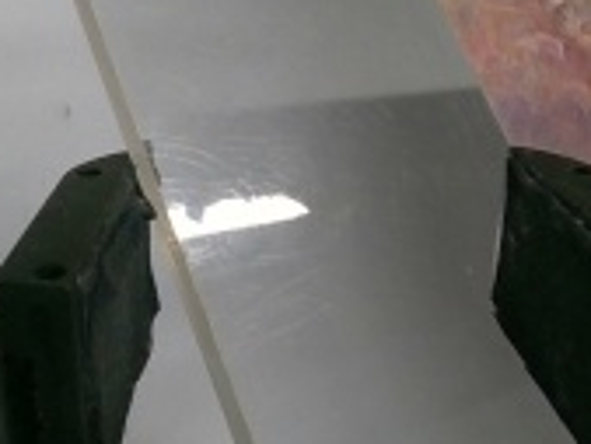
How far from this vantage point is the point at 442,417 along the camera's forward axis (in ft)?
0.58

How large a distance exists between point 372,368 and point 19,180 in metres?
0.09

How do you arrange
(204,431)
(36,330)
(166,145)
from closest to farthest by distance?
(36,330) < (204,431) < (166,145)

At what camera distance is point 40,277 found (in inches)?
2.98

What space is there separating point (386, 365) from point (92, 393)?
0.10 meters

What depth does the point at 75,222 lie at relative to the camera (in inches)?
3.38

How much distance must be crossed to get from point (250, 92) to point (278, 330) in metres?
0.06

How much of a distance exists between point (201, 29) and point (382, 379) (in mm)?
94

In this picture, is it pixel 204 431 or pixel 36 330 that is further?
pixel 204 431

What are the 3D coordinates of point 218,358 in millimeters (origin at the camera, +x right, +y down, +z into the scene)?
(-16, 27, 152)

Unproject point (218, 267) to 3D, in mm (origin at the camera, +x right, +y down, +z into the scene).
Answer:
(-17, 10, 163)

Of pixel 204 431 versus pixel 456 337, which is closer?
pixel 204 431

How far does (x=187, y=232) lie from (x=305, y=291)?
3.0 centimetres

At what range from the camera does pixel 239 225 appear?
0.17 meters

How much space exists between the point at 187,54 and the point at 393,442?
0.332 ft

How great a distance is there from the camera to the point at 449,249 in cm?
19.8

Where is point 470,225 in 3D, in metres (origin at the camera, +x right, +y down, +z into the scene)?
(0.047, 0.001, 0.205)

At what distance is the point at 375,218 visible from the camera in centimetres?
19.0

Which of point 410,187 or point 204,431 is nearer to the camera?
point 204,431

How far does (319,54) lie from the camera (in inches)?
8.02

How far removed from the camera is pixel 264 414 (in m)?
0.15

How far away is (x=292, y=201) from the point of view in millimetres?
179

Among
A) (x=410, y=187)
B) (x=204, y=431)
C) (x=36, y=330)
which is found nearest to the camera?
(x=36, y=330)
